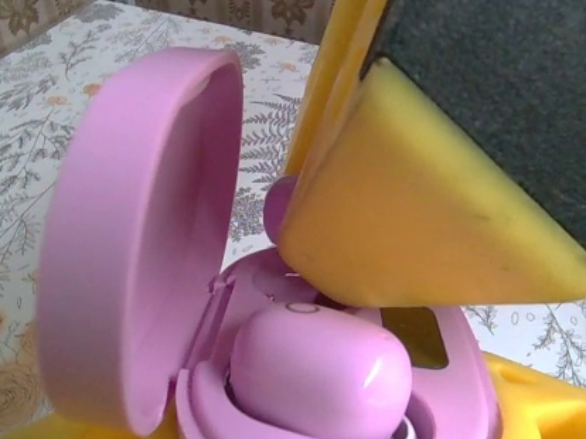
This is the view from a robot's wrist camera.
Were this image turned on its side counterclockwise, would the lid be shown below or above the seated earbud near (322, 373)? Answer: Below.
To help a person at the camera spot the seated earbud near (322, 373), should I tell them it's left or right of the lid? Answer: Right.
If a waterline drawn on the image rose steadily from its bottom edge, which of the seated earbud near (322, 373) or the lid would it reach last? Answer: The lid.
